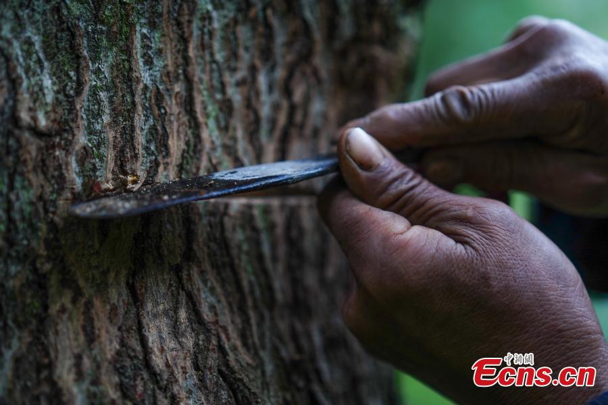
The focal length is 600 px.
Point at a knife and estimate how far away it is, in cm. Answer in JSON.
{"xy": [215, 187], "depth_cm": 24.4}
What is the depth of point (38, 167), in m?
0.26
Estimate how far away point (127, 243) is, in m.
0.26
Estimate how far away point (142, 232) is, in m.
0.27
